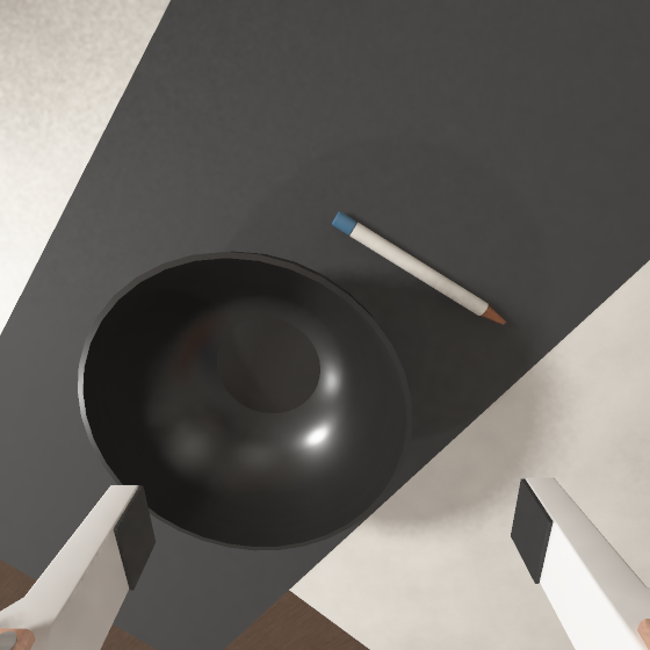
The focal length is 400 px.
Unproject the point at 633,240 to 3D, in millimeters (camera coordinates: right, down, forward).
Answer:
(188, -51, 246)

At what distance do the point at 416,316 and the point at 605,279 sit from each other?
11.9cm

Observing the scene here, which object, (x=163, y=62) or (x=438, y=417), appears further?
(x=438, y=417)

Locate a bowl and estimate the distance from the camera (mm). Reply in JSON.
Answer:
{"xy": [245, 399], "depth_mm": 299}

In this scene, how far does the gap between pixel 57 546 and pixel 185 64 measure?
1.351ft

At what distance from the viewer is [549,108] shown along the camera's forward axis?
22.7 cm

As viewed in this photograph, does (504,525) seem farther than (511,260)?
Yes

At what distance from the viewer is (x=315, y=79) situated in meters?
0.231

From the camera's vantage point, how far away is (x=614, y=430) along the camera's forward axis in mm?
288

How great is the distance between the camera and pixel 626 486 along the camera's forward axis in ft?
0.993

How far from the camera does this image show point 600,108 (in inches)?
8.87

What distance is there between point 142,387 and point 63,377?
0.301 feet

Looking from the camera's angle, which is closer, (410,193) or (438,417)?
(410,193)

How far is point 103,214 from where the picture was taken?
26.6 centimetres

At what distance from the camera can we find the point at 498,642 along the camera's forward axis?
36.5cm

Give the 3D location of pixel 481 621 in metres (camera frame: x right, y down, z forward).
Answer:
(0.139, 0.264, 0.359)

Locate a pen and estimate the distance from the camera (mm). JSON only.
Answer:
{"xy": [416, 267], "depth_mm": 252}

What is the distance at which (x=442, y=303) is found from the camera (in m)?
0.268

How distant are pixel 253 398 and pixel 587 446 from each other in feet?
0.810
